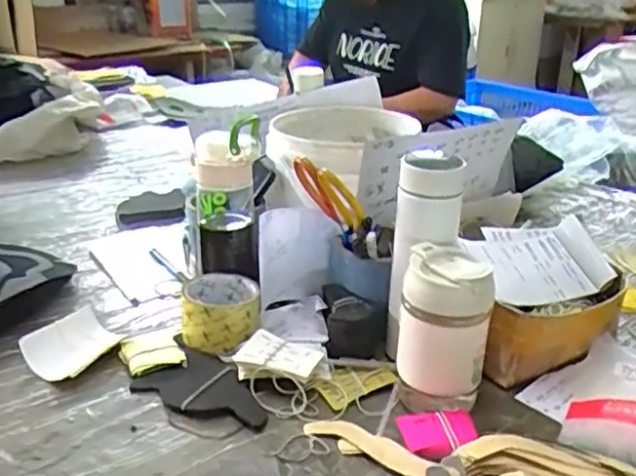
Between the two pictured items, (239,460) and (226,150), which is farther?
(226,150)

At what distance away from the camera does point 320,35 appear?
57.83 inches

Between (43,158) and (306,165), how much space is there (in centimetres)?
92.5

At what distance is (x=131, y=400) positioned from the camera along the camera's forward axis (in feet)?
2.102

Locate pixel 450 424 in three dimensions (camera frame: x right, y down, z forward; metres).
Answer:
(0.121, 0.171, 0.590)

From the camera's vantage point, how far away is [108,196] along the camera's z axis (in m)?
1.159

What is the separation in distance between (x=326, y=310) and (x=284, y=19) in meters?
2.324

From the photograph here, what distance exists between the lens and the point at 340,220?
74.8 centimetres

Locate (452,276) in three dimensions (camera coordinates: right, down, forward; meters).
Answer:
(0.119, 0.034, 0.573)

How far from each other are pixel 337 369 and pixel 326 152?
0.250 metres

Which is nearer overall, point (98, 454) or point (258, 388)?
point (98, 454)

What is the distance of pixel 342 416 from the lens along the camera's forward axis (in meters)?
0.617

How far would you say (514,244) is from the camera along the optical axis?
0.756 metres

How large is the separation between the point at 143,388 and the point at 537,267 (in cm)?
45.0

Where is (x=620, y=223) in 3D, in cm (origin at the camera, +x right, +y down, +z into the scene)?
(50.2, -2.3, 107.0)

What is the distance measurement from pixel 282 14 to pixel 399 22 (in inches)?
58.99

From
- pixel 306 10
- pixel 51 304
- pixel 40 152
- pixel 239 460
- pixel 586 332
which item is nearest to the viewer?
pixel 239 460

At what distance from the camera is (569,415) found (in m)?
0.615

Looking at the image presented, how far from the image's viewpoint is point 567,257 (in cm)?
75.5

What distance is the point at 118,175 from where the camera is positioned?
4.152 ft

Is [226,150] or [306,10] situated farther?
[306,10]

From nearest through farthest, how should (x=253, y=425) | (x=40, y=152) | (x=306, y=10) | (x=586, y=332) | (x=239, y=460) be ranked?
1. (x=239, y=460)
2. (x=253, y=425)
3. (x=586, y=332)
4. (x=40, y=152)
5. (x=306, y=10)

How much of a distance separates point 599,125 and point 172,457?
3.176 feet
